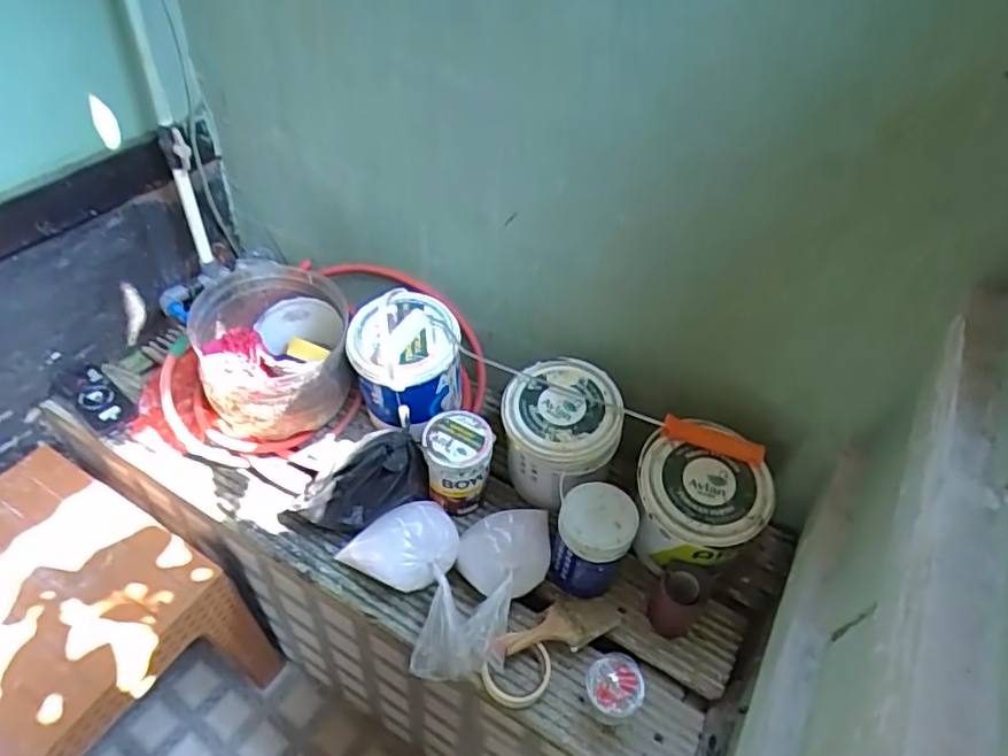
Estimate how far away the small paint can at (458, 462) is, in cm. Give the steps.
Opposite edges: (458, 410), (458, 515)
True span ≈ 16.9 cm
Apparent span = 515 − 410 = 105 px
Focal length ≈ 660 px
Distance = focal length × true span ÷ apparent span = 660 × 16.9 ÷ 105 = 106.2 cm
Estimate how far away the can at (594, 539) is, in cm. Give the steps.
Opposite edges: (610, 484), (573, 596)
True span ≈ 17.7 cm
Apparent span = √((610 − 573)² + (596 − 484)²) = 118 px
Distance = focal length × true span ÷ apparent span = 660 × 17.7 ÷ 118 = 99.0 cm
